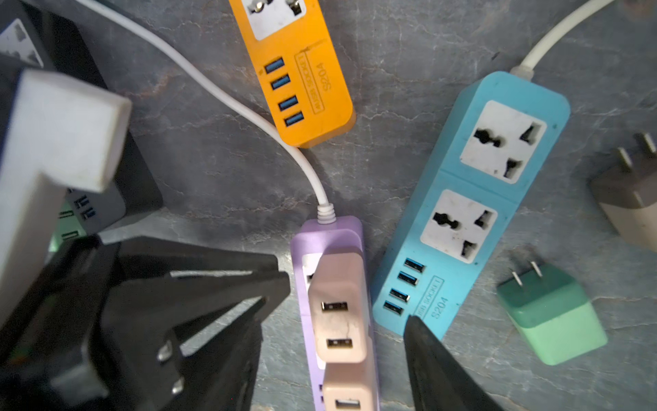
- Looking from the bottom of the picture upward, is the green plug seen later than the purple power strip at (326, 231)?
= no
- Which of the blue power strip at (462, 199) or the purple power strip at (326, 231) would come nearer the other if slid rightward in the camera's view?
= the purple power strip
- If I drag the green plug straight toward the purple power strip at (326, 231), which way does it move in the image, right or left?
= left
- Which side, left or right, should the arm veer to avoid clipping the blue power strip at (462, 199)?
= left
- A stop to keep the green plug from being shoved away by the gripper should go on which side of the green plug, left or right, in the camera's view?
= right
